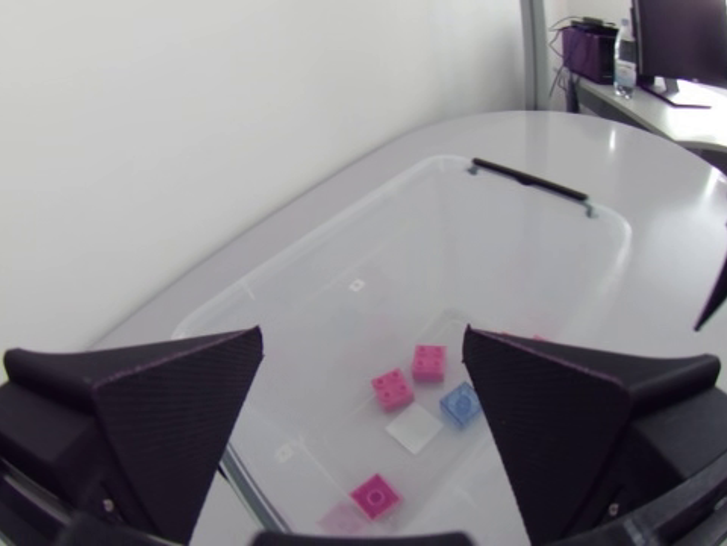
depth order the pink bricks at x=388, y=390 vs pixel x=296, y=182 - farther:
pixel x=296, y=182
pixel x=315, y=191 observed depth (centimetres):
65.0
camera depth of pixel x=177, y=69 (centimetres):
39.5
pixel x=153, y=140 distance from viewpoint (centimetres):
42.1
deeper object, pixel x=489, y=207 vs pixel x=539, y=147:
pixel x=539, y=147
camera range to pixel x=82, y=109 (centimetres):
31.9
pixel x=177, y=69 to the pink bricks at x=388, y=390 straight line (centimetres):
52.0
